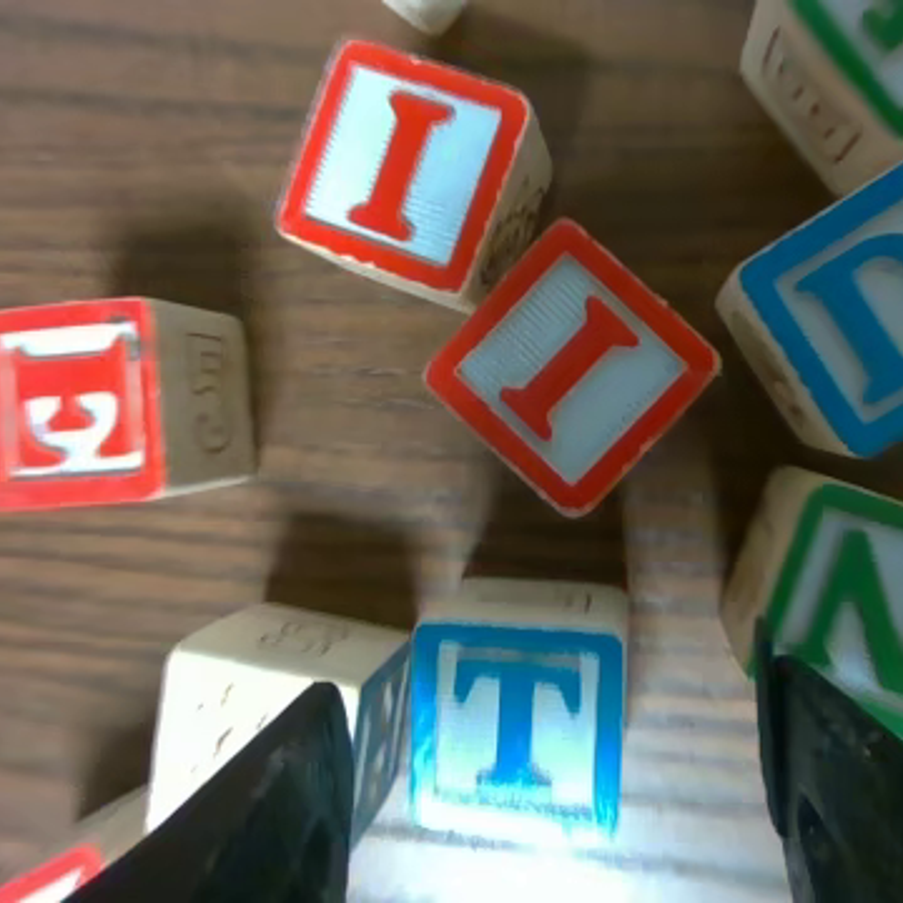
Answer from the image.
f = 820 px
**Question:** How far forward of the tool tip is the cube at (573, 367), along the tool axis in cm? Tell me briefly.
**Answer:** 3.4 cm more.

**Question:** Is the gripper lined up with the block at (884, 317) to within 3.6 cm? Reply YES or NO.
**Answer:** NO.

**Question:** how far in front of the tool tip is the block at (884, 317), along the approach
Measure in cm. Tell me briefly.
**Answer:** 3.2 cm ahead.

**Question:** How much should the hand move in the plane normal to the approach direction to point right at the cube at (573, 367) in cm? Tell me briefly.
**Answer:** That's 0.5 cm to the right and 3.5 cm up.

